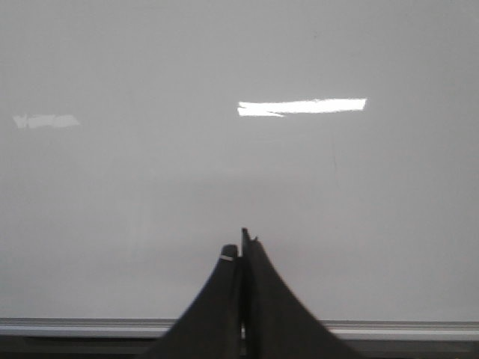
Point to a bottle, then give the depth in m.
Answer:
I can't tell, because I don't see any bottle.
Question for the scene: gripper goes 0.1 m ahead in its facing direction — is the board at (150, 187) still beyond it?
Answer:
yes
